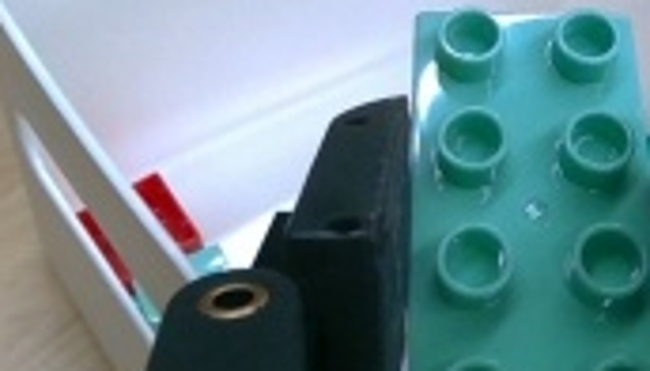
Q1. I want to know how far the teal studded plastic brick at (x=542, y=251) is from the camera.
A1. 10.2 cm.

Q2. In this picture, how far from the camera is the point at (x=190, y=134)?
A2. 33.3 cm.

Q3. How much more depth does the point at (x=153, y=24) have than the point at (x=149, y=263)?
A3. 11.9 cm.

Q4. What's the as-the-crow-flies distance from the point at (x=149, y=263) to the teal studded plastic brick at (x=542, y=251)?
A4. 8.6 cm.

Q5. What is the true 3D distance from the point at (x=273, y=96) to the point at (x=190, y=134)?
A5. 3.9 cm.

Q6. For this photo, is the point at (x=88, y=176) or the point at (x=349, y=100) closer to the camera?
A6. The point at (x=88, y=176).

